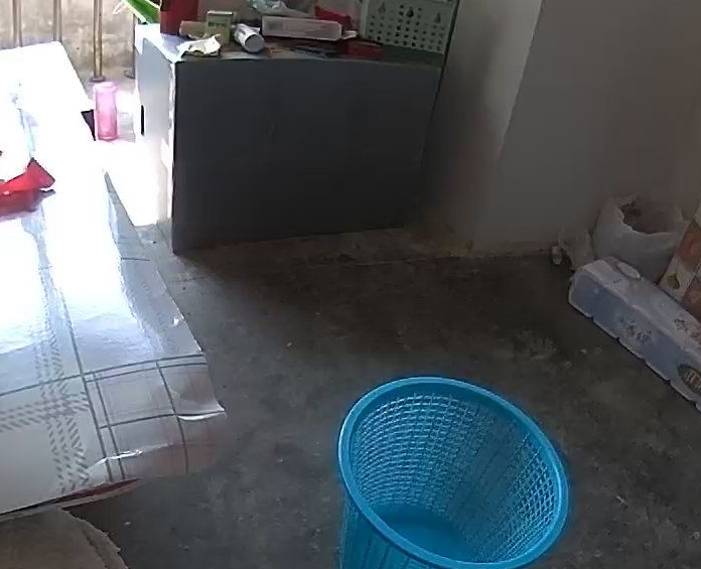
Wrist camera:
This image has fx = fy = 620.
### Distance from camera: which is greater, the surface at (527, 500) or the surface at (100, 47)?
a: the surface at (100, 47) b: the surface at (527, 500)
a

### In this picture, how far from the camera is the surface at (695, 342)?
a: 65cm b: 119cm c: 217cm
b

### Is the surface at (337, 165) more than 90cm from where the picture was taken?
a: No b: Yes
b

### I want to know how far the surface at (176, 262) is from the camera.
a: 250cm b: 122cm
b

